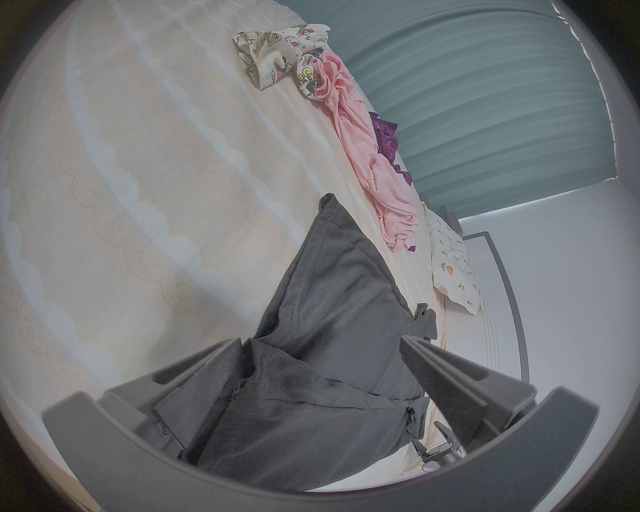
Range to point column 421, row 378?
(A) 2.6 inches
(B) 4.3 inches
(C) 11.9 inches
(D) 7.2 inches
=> A
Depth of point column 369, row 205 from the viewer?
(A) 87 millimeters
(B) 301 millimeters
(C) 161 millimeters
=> B
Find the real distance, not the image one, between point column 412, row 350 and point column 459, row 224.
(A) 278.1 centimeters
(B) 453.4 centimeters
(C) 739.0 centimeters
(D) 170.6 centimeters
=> D
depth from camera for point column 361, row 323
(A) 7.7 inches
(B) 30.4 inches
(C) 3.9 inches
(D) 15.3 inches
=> A
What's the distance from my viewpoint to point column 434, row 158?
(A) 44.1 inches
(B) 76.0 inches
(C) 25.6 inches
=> A
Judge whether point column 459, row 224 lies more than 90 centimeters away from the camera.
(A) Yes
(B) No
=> A
